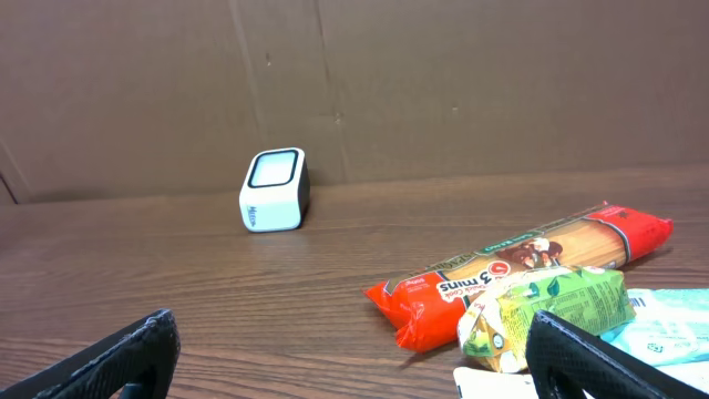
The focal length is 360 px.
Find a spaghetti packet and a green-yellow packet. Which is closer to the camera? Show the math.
Spaghetti packet: pixel (609, 234), depth ≈ 35.3 cm
Green-yellow packet: pixel (579, 293), depth ≈ 27.0 cm
Compare the depths: 27.0 < 35.3
Closer: green-yellow packet
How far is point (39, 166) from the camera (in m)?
0.823
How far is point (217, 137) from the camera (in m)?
0.687
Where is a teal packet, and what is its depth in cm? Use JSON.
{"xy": [663, 337], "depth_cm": 26.4}
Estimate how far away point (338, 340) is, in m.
0.333
